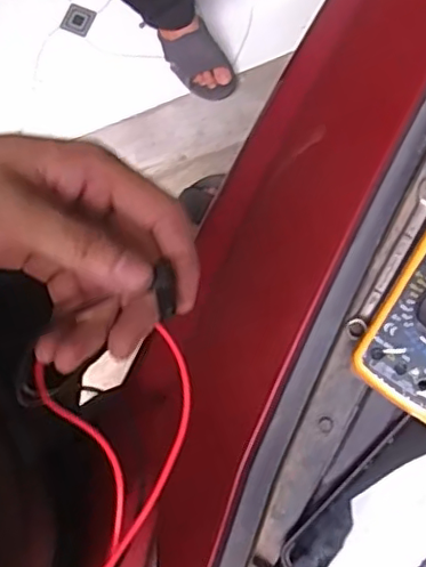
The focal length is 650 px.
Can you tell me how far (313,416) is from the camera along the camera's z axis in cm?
50.2

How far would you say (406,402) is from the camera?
0.46m

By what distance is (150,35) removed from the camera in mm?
1393

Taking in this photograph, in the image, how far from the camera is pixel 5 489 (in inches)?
17.81

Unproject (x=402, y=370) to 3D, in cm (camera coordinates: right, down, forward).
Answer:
(13.4, 6.1, 45.5)

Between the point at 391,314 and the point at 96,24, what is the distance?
1190 mm

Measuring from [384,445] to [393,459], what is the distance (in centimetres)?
1.1

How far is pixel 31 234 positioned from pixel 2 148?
4.5 centimetres

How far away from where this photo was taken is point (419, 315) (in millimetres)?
460

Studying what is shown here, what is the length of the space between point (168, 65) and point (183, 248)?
3.732 feet

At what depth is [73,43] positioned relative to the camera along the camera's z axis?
144.7 cm

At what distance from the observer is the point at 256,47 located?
1.39 m

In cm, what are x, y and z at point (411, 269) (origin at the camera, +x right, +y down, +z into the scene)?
(14.6, -1.0, 46.6)

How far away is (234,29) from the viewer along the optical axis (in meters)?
1.39

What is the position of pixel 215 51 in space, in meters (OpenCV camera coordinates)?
(0.005, -0.486, 1.342)

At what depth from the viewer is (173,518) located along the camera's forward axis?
0.49 meters
